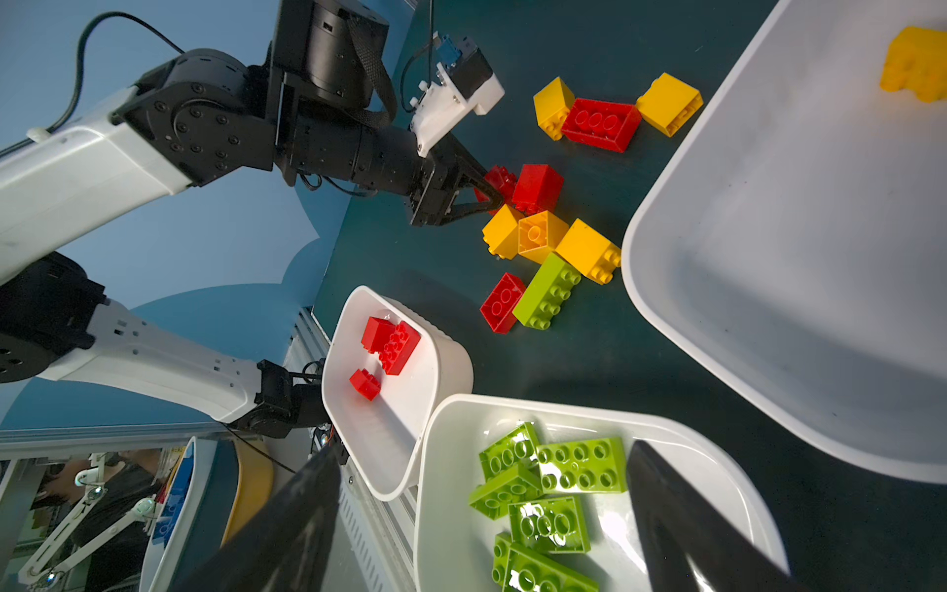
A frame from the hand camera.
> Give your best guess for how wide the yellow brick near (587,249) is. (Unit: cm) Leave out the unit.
3.1
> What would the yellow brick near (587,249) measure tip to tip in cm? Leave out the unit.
4.8
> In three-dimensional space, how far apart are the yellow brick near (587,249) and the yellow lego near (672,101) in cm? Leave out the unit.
12.7
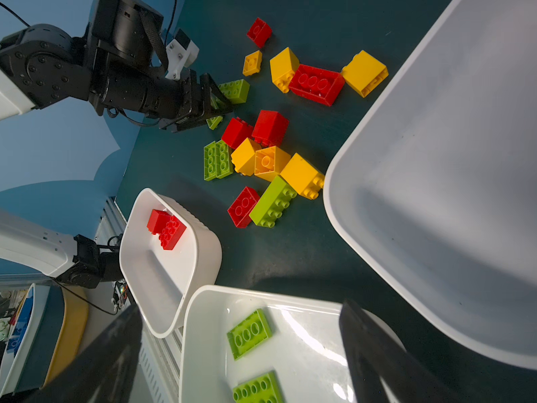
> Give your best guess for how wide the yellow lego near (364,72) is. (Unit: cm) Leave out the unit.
4.0
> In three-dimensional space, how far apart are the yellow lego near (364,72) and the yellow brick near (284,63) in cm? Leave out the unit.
10.7
